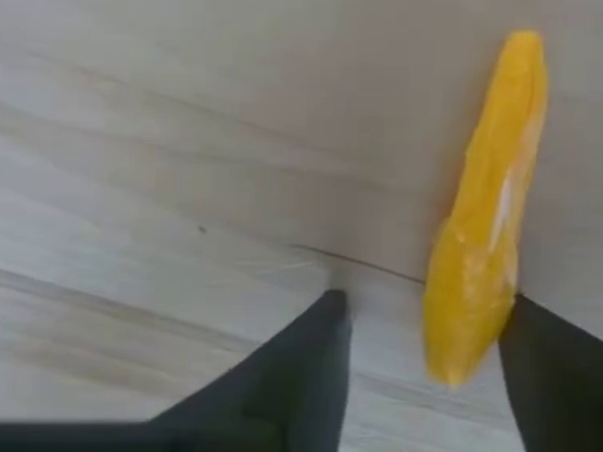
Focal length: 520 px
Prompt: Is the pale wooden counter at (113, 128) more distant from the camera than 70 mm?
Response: yep

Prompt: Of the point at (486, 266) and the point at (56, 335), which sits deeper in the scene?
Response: point at (56, 335)

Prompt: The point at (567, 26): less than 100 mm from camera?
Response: yep

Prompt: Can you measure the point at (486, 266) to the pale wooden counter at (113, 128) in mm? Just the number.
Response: 66

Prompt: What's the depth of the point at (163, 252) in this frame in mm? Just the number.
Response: 100

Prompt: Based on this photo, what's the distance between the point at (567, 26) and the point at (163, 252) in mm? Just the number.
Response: 80

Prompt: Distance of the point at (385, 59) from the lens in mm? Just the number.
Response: 80

